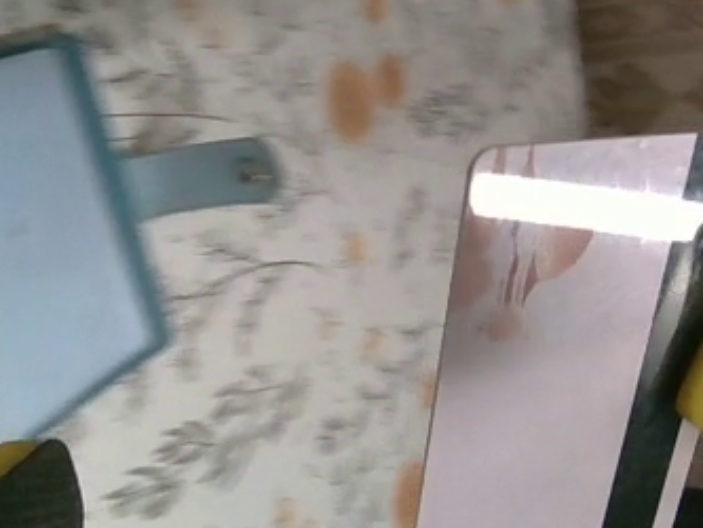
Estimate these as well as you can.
Q: how far away is the pale credit card at (564, 385) from the camera in this shot
[cm] Answer in a sentence.
A: Relative to the camera, the pale credit card at (564, 385) sits at a depth of 11.4 cm.
Q: how far away is the point at (199, 303) from the camera in this shot
[cm] Answer in a sentence.
A: Relative to the camera, the point at (199, 303) sits at a depth of 29.6 cm.
Q: how far away is the point at (5, 104) from the camera in this shot
[cm] Answer in a sentence.
A: Relative to the camera, the point at (5, 104) sits at a depth of 21.8 cm.
Q: how far away is the point at (32, 174) from the camera in this shot
[cm] Answer in a sentence.
A: Relative to the camera, the point at (32, 174) sits at a depth of 22.7 cm.
